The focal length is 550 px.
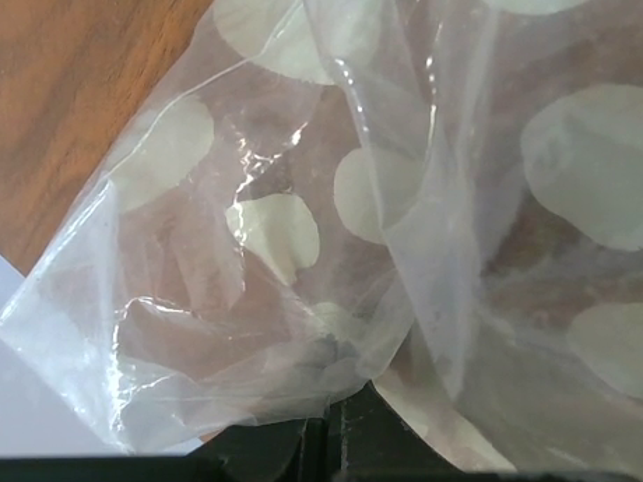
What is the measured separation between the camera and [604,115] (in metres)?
0.071

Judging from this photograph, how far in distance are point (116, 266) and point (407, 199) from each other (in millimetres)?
94

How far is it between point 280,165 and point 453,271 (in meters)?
0.042

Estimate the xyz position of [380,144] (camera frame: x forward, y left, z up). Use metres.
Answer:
(0.096, -0.011, 0.017)

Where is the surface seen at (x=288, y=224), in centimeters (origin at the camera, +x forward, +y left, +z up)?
(11.8, 0.7, 0.3)

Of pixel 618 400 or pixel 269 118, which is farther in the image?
pixel 269 118

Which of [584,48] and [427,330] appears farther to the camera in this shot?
[427,330]

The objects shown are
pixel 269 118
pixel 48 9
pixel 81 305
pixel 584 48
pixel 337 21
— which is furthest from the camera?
pixel 81 305

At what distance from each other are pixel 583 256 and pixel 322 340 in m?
0.060

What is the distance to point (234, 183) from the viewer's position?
0.124 m

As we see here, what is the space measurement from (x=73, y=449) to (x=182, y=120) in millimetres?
255

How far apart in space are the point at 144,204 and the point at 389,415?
0.088 metres

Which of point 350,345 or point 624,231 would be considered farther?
point 350,345

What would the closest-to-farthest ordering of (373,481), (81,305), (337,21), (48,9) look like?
1. (373,481)
2. (337,21)
3. (48,9)
4. (81,305)

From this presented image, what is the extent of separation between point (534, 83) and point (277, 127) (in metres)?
0.053

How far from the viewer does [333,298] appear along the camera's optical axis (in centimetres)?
11.7

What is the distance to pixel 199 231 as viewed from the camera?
5.29 inches

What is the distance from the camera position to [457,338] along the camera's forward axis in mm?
104

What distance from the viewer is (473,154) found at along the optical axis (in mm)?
86

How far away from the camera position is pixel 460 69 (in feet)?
0.268

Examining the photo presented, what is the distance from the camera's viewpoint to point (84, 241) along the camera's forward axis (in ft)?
0.536

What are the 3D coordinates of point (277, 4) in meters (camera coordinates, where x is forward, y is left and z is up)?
(0.097, 0.008, 0.041)

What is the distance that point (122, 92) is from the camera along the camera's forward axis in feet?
0.456
